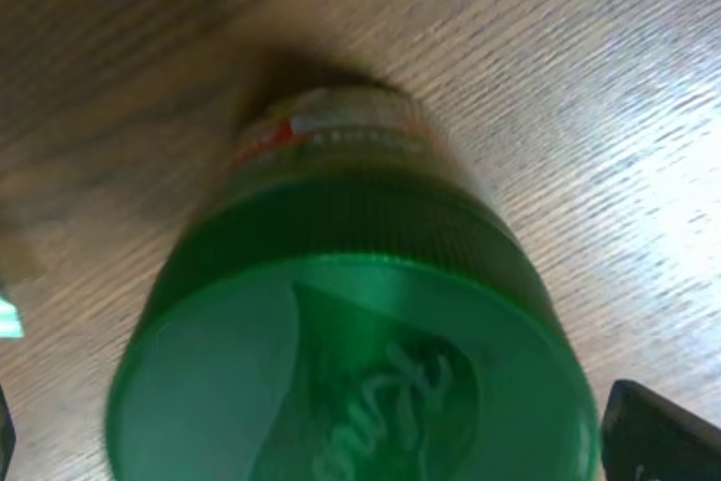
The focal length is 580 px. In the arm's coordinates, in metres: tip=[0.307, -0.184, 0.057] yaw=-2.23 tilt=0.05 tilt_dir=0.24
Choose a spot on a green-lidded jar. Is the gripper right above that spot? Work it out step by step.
Green-lidded jar: pixel (352, 388)
Going straight down, the gripper lands at: (307, 411)
Error right in the image ~ 0.006 m
Error up in the image ~ 0.020 m
Image right, in the arm's axes = (cos(yaw), sin(yaw)) = (cos(-2.23), sin(-2.23)) = (-0.612, -0.790)
Image up, in the arm's axes = (-sin(yaw), cos(yaw)) = (0.790, -0.612)
Move = error right * image right + error up * image up = 0.006 * (-0.612, -0.790) + 0.020 * (0.790, -0.612) = (0.012, -0.017) m
New position = tip + move = (0.307, -0.184) + (0.012, -0.017) = (0.319, -0.201) m
Distance to move = sqrt(0.012**2 + (-0.017)**2) = 0.021 m
Lined up (within 0.02 m)? 0.021 >= 0.02, so no
